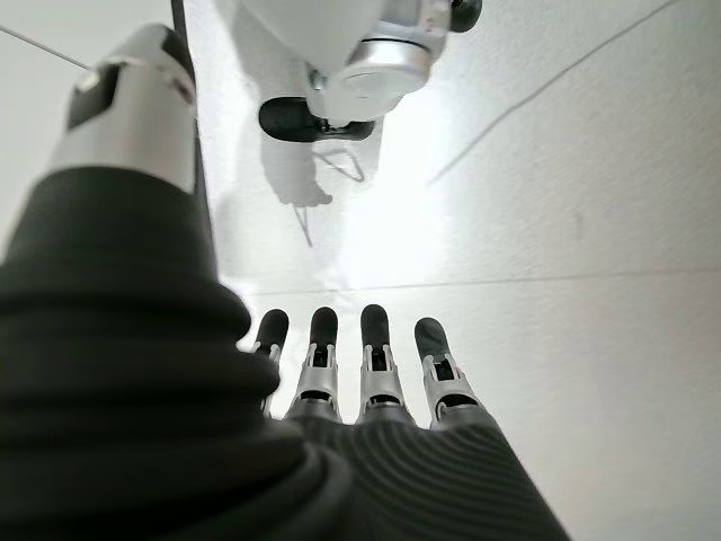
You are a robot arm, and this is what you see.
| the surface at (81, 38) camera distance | 0.338 m |
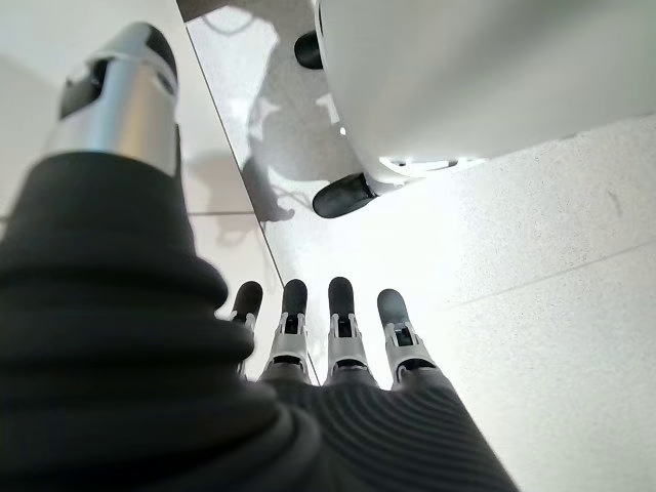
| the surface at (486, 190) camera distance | 0.586 m |
